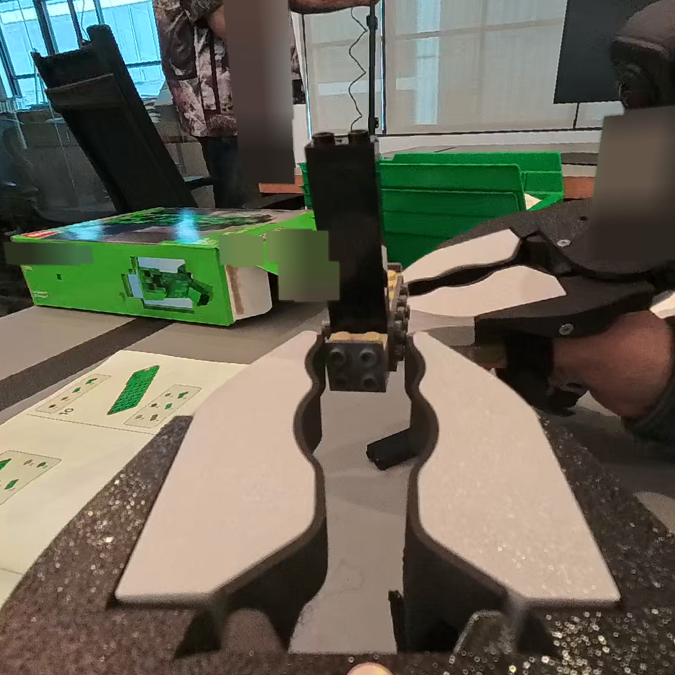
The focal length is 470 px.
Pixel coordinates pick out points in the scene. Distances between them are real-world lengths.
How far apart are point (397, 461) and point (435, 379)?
0.159m

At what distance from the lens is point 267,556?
0.066m

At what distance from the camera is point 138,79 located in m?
4.577

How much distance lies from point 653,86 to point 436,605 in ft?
0.629

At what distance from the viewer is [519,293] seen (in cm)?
20.2

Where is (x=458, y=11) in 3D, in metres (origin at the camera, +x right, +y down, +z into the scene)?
(0.955, -2.456, 3.686)

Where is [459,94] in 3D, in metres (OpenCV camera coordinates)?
(1.025, -1.942, 3.875)

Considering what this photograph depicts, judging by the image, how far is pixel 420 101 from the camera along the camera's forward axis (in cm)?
401.8

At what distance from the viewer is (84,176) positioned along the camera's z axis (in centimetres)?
353.5

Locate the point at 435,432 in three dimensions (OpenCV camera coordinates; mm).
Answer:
(20, 19, 89)

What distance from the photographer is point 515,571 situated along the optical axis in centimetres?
6.2

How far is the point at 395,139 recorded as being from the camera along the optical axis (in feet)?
13.587

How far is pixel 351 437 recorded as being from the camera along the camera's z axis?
0.278m

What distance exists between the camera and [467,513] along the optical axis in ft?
0.234
